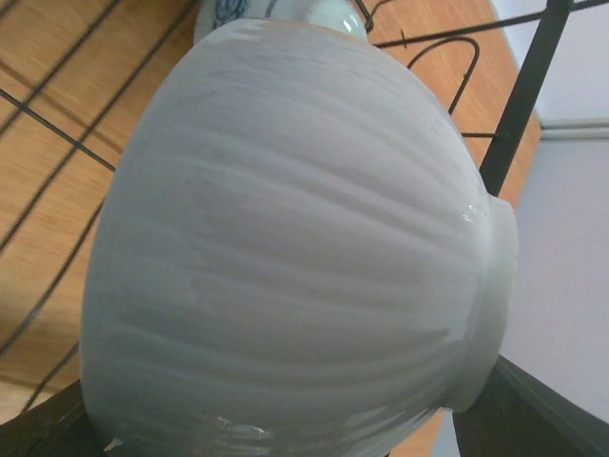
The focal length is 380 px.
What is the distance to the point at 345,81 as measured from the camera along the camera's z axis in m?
0.070

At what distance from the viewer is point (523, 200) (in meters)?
0.626

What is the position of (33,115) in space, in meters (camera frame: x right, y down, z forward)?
(-0.133, -0.055, 0.184)

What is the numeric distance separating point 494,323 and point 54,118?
0.704ft

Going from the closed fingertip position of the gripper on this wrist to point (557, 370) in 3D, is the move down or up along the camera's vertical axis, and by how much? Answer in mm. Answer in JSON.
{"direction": "down", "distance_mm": 163}

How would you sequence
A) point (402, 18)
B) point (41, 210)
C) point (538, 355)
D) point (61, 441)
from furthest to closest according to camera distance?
point (538, 355) > point (402, 18) > point (41, 210) > point (61, 441)

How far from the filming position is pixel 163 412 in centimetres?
6.4

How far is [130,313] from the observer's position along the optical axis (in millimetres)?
62

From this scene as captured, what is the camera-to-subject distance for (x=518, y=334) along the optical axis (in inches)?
21.56

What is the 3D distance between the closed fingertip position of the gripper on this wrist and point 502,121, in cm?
18.3

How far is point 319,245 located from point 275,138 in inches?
0.77

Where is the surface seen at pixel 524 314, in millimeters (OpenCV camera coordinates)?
(333, 133, 554)

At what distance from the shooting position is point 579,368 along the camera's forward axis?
489 mm

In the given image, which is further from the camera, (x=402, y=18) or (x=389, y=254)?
(x=402, y=18)

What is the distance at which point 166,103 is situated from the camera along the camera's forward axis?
0.068m

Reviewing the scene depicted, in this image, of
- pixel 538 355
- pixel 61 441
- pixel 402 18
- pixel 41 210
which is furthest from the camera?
pixel 538 355

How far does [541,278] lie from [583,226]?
0.328 ft

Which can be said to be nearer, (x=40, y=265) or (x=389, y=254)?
(x=389, y=254)

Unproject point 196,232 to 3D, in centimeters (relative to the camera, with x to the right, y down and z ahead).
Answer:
(-1.7, 0.1, 6.1)

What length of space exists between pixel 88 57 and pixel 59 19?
0.020 metres

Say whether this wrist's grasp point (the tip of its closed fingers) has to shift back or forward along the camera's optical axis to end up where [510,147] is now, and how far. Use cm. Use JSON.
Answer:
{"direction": "forward", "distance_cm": 10.1}

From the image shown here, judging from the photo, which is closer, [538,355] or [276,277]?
[276,277]

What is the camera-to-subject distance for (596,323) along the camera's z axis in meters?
0.499

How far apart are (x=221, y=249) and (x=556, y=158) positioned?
0.724m

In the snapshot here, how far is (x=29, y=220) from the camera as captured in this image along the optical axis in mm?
190

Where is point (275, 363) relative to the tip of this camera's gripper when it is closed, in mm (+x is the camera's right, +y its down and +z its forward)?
(-5, -11, -33)

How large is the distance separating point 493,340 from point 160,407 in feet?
0.218
